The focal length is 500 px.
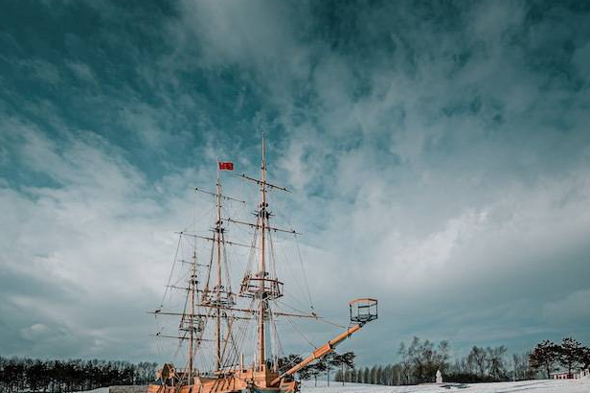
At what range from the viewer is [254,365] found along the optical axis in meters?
40.7

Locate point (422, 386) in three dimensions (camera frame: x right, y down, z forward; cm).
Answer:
(1810, 2685, 6941)

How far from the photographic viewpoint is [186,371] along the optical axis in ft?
214

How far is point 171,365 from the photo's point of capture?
203ft

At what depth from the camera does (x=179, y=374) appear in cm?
6120

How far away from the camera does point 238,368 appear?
149 feet

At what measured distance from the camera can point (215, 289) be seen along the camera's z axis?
215ft

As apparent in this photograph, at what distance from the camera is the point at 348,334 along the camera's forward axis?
40004 mm

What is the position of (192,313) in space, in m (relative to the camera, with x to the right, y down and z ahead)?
(-14.51, 17.03, 74.44)

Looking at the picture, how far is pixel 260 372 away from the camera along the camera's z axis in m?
39.9

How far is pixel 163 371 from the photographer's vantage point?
59.6 metres

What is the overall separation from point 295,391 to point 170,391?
71.0 ft

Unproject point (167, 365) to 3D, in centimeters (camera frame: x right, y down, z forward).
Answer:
(-1468, 1974, 6033)
